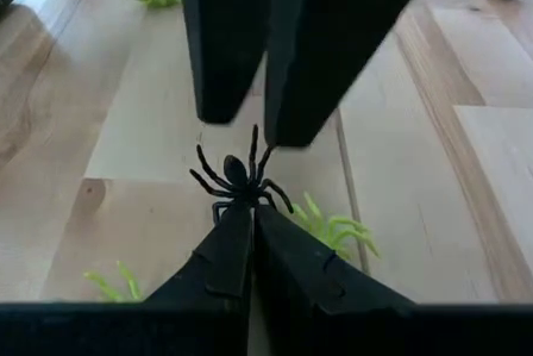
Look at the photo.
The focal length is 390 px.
Query: Should the end effector go left or right so it's aligned with the green spider near <339, 228>?
[A] right [B] left
Result: [A]
